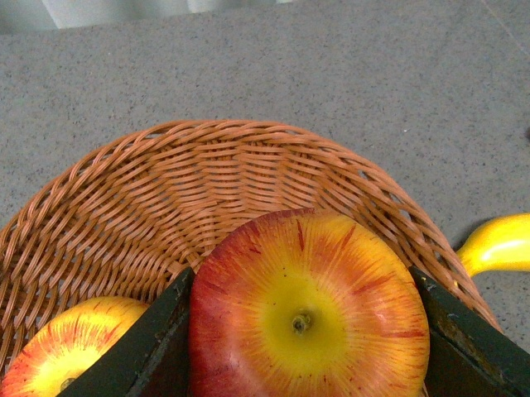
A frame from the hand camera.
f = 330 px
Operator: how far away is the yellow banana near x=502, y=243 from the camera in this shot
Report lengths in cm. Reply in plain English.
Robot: From where the picture was taken, the yellow banana near x=502, y=243 is about 20.6 centimeters away.
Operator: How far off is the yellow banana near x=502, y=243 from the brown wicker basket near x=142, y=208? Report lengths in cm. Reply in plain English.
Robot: A straight line from the brown wicker basket near x=142, y=208 to the yellow banana near x=502, y=243 would be 22.8 centimeters long.
